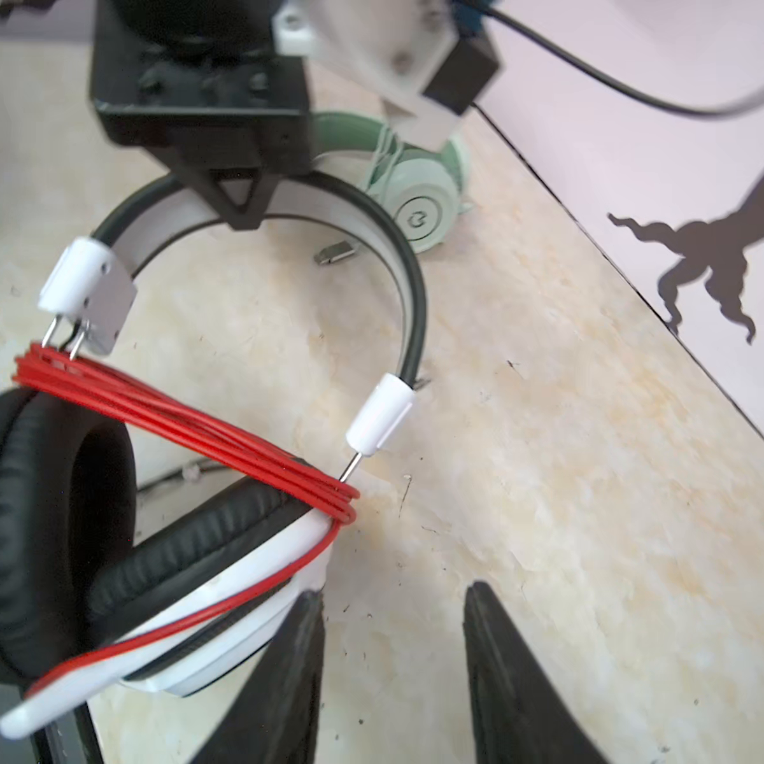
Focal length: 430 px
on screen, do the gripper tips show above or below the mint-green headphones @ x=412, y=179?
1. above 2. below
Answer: 2. below
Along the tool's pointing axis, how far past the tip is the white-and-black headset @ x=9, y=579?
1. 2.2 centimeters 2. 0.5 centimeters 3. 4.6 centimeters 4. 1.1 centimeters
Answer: 1. 2.2 centimeters
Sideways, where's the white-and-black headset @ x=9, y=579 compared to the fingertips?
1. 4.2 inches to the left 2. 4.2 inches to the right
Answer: 1. 4.2 inches to the left
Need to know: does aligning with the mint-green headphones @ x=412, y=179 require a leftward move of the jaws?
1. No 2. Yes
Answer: 1. No
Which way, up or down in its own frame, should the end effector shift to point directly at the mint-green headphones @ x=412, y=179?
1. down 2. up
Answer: 2. up
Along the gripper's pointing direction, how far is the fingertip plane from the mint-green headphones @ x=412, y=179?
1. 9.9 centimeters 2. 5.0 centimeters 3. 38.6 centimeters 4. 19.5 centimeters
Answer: 3. 38.6 centimeters
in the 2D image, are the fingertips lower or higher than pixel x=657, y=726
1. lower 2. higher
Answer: 2. higher
